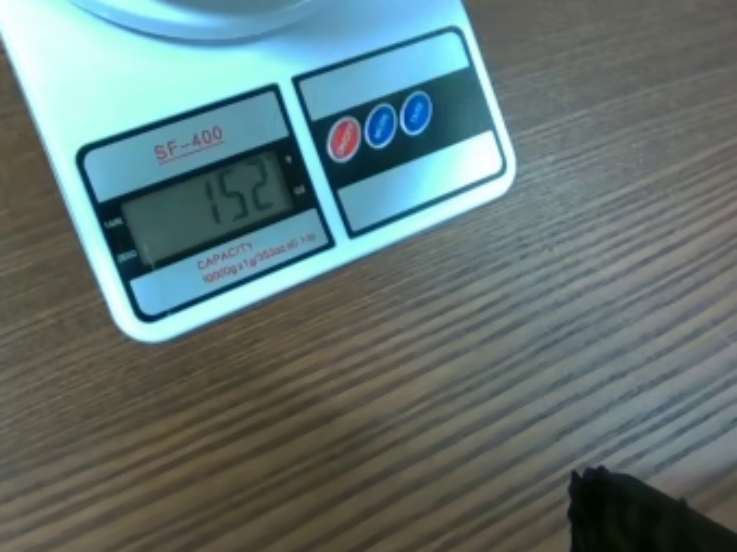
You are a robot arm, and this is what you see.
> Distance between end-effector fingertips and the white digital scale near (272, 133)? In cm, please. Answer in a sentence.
The gap between the jaw tips and the white digital scale near (272, 133) is about 15 cm.
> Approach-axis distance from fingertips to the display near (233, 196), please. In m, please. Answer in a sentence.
To be level with the display near (233, 196), the gripper must still advance 0.13 m.
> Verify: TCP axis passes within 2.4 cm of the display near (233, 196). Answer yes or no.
Yes.
